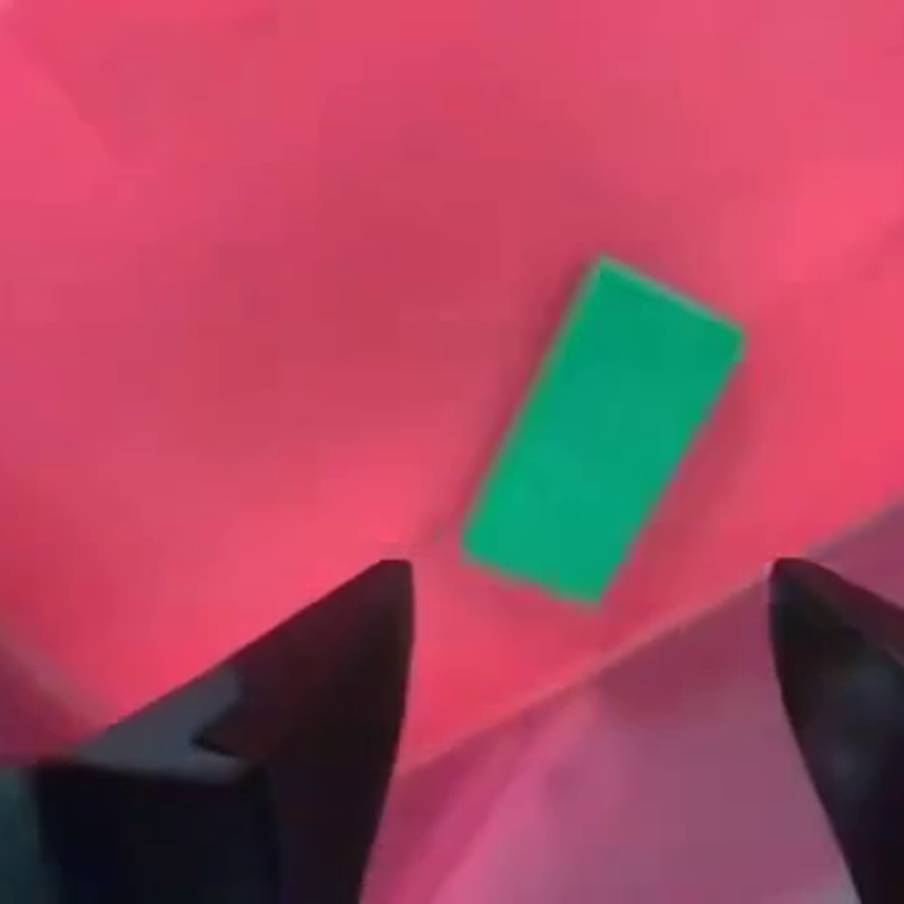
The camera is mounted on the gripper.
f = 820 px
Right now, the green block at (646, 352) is 57 millimetres from the gripper tips.
